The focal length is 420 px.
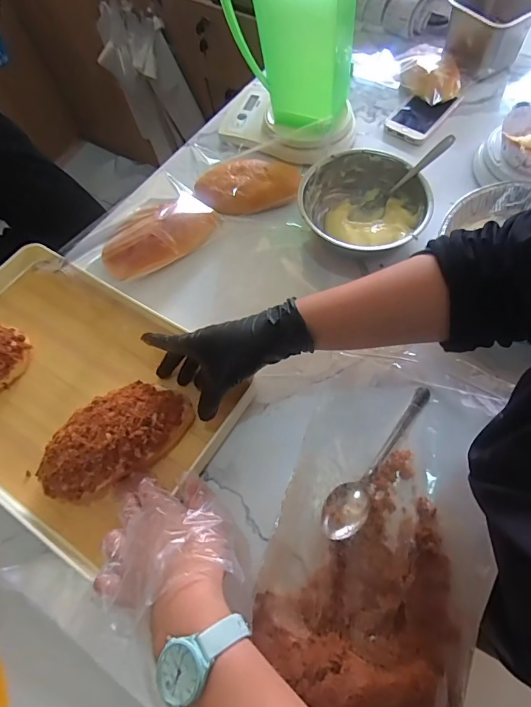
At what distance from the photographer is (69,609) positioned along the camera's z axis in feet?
1.297

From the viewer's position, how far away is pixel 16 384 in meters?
0.494

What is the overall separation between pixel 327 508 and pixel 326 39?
54.0 centimetres

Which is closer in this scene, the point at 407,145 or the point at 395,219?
the point at 395,219

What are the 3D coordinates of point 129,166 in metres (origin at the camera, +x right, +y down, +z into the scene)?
(-0.554, -0.784, 1.787)

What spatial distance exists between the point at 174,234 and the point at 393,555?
428 millimetres

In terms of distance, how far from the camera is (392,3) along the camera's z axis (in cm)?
68.2

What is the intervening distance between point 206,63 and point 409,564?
1.196 meters

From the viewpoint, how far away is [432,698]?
0.977ft

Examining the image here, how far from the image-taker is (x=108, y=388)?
0.485m

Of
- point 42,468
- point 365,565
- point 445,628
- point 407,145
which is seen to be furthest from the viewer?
point 407,145

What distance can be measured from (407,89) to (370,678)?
0.734m

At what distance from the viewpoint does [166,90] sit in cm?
123.1

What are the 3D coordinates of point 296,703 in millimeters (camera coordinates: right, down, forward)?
(21, 210, 269)

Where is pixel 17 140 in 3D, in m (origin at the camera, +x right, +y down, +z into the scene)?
(-0.444, -0.391, 0.802)

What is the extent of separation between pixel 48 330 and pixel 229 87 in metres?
0.945

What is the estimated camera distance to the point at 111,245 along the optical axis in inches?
20.75

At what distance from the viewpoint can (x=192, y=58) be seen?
110.5 cm

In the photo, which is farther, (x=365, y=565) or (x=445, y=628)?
(x=365, y=565)

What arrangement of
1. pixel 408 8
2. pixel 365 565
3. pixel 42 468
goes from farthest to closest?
pixel 408 8
pixel 42 468
pixel 365 565

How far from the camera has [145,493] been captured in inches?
15.48

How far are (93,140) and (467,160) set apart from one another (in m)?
1.828

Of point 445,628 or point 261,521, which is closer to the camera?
point 445,628
